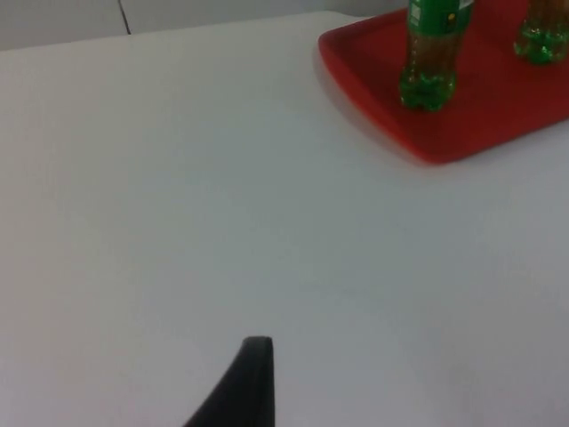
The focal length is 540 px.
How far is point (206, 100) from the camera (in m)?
0.640
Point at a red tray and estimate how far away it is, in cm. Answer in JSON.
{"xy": [507, 98], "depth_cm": 61.5}
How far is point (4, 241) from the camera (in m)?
0.515
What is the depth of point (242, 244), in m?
0.503
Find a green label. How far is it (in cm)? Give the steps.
Position in the image: (429, 17)
Endpoints: (407, 17), (469, 17)
Size in the image = 469 - 407 = 62 px
Physical size ~ 5.8 cm
Distance from the camera = focal length * physical size / size in the image = 540 * 5.8 / 62 = 50.5 cm
